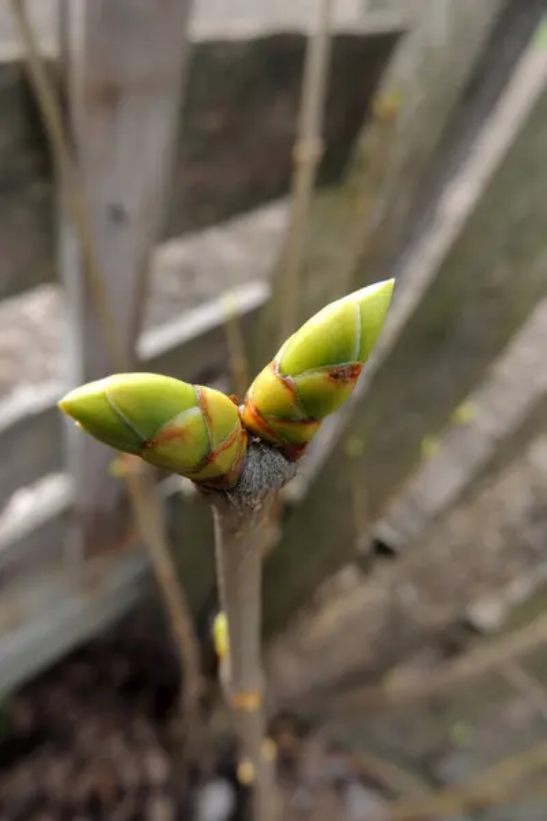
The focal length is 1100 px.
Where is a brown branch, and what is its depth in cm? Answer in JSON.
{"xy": [245, 606], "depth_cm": 11.5}
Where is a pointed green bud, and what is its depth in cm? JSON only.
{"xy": [163, 423], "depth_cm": 7.7}
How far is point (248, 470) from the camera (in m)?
0.087
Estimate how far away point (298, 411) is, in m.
0.082
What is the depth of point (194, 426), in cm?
7.8
